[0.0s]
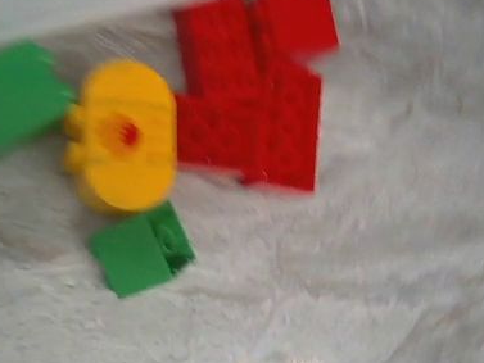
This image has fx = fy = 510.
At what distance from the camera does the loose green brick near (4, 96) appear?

18.9cm

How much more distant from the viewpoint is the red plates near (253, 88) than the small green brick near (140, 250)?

4.7cm

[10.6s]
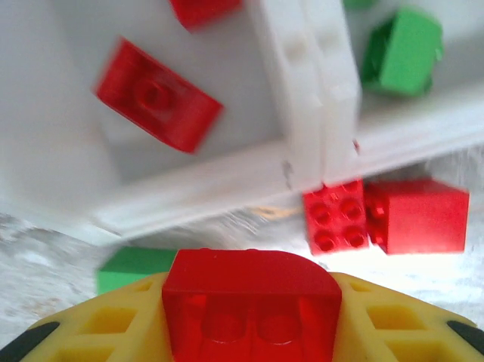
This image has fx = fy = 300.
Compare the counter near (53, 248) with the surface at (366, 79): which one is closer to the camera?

the surface at (366, 79)

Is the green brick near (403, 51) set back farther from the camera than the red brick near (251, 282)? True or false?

true

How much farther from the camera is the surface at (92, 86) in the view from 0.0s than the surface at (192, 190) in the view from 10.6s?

7.3cm

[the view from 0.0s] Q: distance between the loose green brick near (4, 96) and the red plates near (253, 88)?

11.7cm

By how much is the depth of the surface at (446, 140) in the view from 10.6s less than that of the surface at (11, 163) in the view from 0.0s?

9.1cm

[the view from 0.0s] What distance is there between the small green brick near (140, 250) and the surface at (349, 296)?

13.5cm

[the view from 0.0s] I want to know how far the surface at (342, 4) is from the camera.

31.7cm

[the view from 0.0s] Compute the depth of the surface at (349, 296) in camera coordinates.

28.6cm

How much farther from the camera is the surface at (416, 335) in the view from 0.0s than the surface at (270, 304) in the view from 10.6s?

23.1cm

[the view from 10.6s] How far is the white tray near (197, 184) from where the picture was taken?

13.2cm

